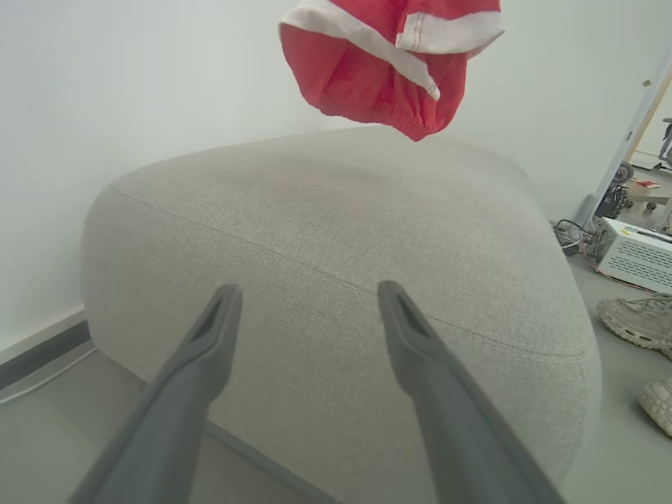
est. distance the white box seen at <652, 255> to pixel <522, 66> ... 75.2 cm
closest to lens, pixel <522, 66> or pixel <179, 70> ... pixel <179, 70>
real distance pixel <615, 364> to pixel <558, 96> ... 92.1 cm
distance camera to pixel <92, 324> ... 41.0 cm
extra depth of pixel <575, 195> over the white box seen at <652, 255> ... 25.2 cm
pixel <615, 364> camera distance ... 79.9 cm
